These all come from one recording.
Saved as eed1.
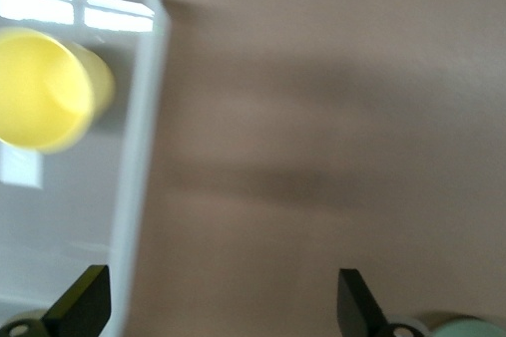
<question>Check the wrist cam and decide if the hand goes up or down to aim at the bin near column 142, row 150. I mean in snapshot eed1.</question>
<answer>up</answer>
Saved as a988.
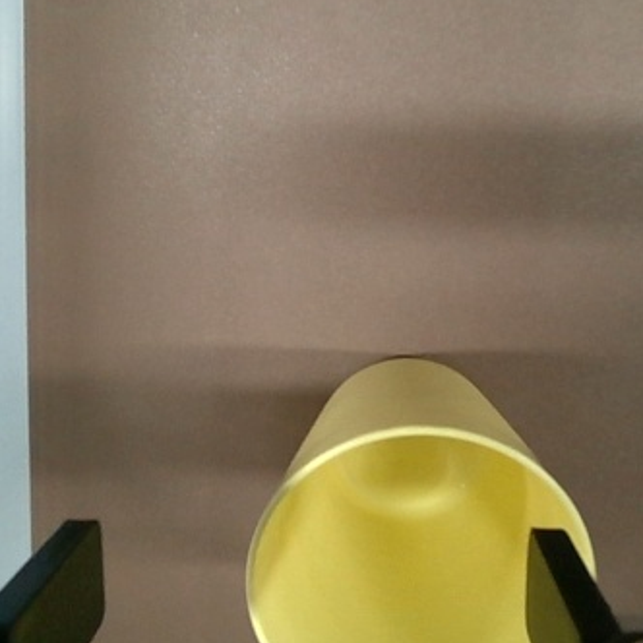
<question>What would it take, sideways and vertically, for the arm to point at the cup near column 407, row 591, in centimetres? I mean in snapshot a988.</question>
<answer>right 2.3 cm, down 3.0 cm</answer>
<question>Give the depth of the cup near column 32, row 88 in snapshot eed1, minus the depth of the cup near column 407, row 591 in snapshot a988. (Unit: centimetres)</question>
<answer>7.7 cm</answer>
